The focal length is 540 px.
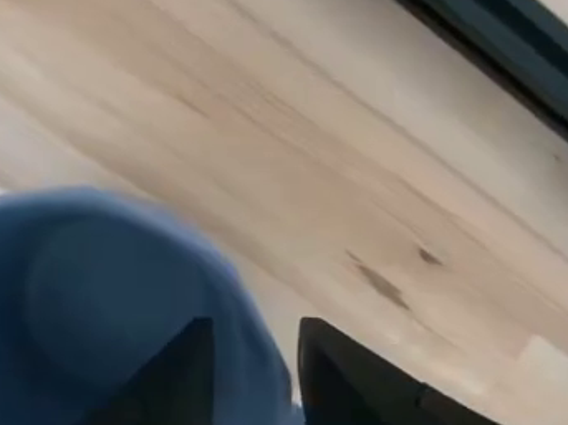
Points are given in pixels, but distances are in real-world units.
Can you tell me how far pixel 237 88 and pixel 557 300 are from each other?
0.152 metres

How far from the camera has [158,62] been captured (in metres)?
0.190

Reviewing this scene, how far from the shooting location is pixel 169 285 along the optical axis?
16.1 cm

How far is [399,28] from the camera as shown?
0.205 metres

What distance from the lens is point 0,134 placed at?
0.181 m

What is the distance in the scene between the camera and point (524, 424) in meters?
0.231

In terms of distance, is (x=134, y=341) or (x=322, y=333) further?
(x=134, y=341)

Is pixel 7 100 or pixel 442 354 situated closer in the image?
pixel 7 100

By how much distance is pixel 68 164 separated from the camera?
18.7 centimetres

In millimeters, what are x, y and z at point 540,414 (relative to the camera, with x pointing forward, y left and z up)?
(231, -105, -84)

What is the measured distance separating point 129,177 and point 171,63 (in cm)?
4.3

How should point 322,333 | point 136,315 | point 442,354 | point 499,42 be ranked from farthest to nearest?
point 442,354 → point 499,42 → point 136,315 → point 322,333

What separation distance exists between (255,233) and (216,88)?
0.055m

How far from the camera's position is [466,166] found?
8.47 inches

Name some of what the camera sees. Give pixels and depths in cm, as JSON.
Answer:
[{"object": "upright grey-blue mug", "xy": [45, 334], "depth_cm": 15.8}]

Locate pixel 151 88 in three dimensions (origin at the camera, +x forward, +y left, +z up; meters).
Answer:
(0.190, 0.048, 0.044)

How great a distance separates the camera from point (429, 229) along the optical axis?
0.215m

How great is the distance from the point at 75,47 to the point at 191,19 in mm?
42
